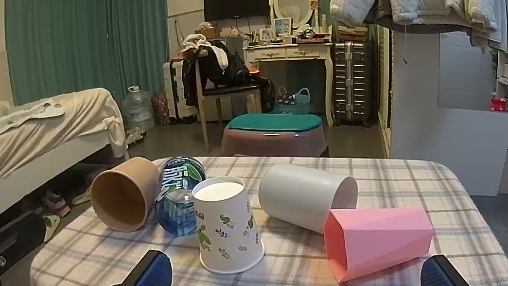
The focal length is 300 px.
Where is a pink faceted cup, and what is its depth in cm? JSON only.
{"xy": [377, 242], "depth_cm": 24.7}
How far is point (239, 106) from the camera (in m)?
2.814
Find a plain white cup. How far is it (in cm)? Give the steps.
Location: (306, 197)
Endpoints: (300, 227), (313, 168)
Span in pixels = √((313 - 300)² + (227 - 168)²) = 60 px
Physical span ≈ 6.6 cm
Distance = focal length · physical span / span in pixels = 300 · 6.6 / 60 = 33.0 cm
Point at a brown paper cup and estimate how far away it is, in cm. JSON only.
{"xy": [124, 192], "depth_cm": 40.4}
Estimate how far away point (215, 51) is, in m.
1.820
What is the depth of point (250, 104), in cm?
281.6
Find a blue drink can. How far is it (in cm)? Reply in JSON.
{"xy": [179, 194], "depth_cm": 32.1}
